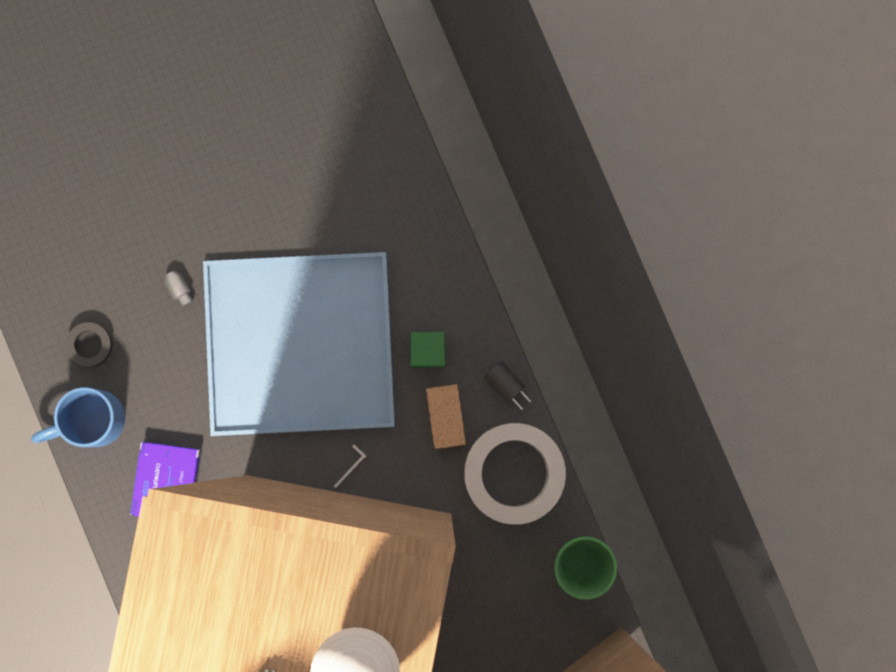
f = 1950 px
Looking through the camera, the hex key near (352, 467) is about 2.2 m away.
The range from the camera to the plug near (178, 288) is 2.2 m.
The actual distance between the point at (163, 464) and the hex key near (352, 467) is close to 0.2 m.
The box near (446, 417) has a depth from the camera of 2.2 m.
